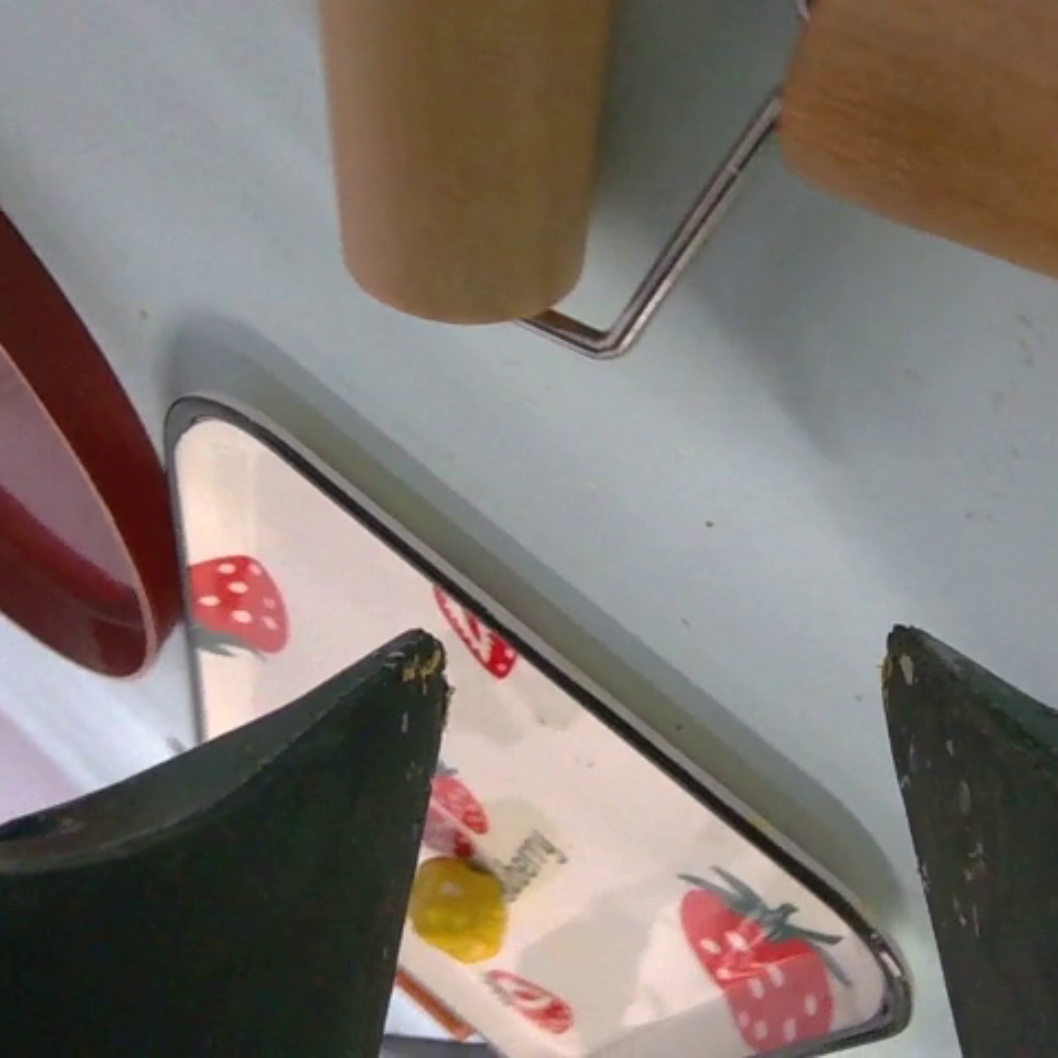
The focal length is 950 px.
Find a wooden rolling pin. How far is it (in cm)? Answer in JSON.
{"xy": [468, 78], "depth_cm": 12.3}
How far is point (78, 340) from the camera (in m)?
0.30
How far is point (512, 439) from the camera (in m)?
0.22
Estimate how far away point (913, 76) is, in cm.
10.0
